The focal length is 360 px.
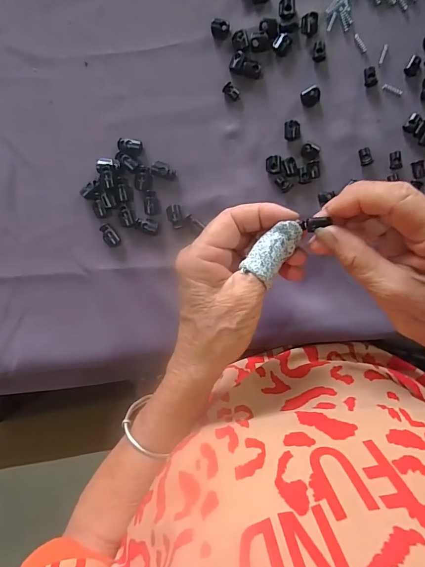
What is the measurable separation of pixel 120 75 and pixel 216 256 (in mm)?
199

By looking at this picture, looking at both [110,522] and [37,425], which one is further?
[37,425]

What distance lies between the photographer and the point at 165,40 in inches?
12.15

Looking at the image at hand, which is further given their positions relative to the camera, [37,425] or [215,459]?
[37,425]

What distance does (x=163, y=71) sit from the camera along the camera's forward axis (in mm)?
311

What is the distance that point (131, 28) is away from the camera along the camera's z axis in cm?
31.0

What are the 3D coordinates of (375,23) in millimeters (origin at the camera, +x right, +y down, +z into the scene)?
(133, -211, 295)

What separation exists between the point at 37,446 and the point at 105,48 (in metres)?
0.698

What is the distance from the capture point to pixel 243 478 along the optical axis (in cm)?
20.9

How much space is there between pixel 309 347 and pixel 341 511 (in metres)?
0.167

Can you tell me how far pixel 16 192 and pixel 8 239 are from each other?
4.2 centimetres

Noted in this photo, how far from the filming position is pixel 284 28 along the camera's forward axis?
0.297m

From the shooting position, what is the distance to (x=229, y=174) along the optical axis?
1.035ft

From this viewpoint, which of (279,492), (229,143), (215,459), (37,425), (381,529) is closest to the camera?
(381,529)

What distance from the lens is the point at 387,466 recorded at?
0.642 feet

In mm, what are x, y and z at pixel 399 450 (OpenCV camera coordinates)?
(105, 94, 204)

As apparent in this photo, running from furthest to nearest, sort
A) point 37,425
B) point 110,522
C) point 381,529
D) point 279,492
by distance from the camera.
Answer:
point 37,425 > point 110,522 > point 279,492 > point 381,529

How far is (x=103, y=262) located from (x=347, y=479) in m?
0.251

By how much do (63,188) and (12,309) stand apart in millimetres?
123

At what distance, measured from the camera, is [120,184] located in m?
0.319

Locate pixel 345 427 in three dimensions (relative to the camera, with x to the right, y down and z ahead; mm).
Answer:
(83, 90, 227)

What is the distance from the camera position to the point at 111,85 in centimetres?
31.4
